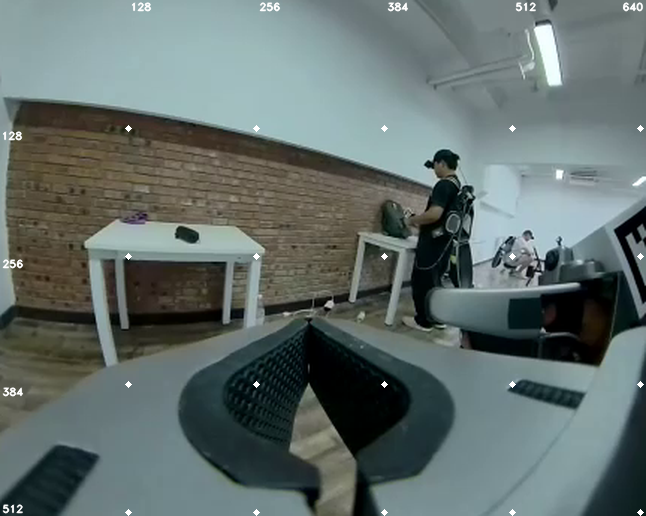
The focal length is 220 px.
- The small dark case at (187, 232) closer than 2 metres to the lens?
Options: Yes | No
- Yes
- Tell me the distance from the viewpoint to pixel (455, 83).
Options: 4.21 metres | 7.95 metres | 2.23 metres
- 2.23 metres
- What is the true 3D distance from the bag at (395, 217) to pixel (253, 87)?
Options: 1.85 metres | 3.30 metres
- 1.85 metres
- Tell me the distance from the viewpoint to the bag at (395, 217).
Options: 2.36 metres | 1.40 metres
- 2.36 metres
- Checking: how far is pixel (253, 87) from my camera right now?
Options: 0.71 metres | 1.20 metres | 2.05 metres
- 1.20 metres
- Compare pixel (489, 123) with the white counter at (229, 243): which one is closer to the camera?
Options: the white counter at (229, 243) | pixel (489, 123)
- the white counter at (229, 243)
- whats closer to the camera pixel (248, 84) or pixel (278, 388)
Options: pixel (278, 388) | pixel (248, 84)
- pixel (278, 388)
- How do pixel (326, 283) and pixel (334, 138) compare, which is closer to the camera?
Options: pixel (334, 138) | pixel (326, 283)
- pixel (334, 138)
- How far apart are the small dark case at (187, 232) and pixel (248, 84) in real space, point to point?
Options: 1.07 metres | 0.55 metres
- 1.07 metres
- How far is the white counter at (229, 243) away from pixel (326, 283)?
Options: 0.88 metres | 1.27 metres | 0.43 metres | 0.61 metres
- 1.27 metres
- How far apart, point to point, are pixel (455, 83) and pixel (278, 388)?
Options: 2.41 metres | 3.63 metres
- 3.63 metres
